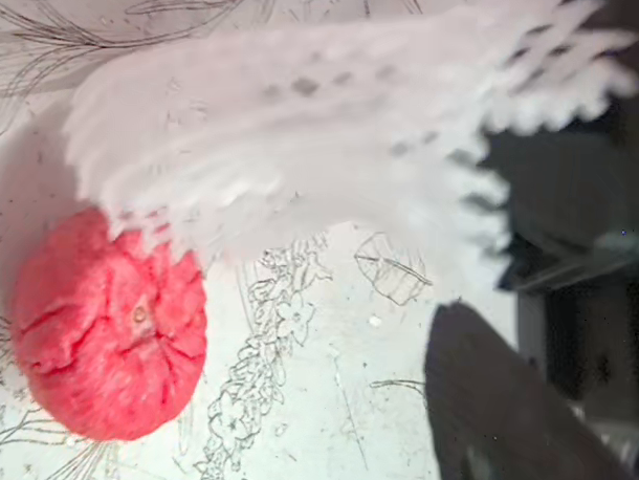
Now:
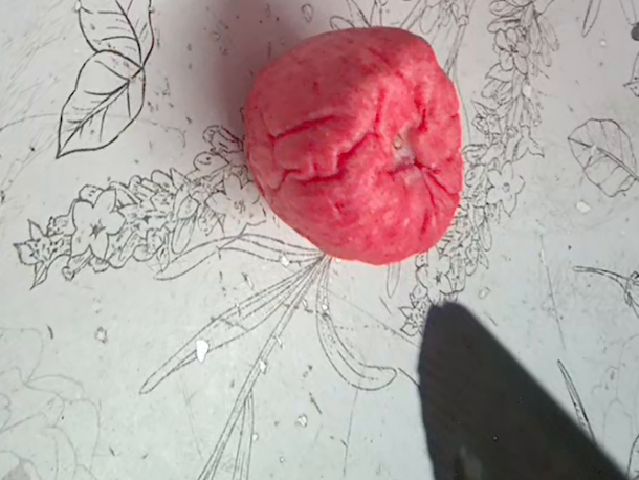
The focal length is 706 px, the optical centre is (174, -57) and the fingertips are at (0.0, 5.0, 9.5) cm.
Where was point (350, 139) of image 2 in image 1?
[79, 328]
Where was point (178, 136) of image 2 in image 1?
out of view
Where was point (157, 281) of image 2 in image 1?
out of view
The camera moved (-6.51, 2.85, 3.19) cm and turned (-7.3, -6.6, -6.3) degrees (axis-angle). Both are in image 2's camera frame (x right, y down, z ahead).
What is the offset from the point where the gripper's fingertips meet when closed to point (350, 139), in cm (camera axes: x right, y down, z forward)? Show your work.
Match in image 1: (79, 328)
Lens distortion: small
Corrected for the turn = (79, 328) rotated by (7.3, 6.6, 6.3) degrees = (130, 208)
Shift in x = 130 − 350 = -220 px
Pixels from centre = 130 − 174 = -44 px
Depth = (focal length × move right − pixels from centre × move ahead) ÷ shift = (706 × (-6.51) − (-44) × 3.19) ÷ (-220) = (-4596.06 − (-140.36)) ÷ (-220) = -4455.7 ÷ (-220) = 20.3 cm
Right of the camera ≈ 5.1 cm
Down from the camera ≈ 5.3 cm
From the fingertips = (right, down, depth) − fingertips = (5.1, 5.3, 20.3) − (0.0, 5.0, 9.5) = (5.1, 0.3, 10.8) cm
If I closed now, would that point be between the fingertips? no
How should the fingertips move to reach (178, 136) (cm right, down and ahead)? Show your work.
Match in image 1: out of view, so can't triangulate
Depth ≈ 25.2 cm
Right of the camera ≈ 0.1 cm
Down from the camera ≈ 6.5 cm
From the fingertips = (right, down, depth) − fingertips = (0.1, 6.5, 25.2) − (0.0, 5.0, 9.5) = (0.1, 1.5, 15.7) cm
If I closed now, would that point be between the fingertips? no
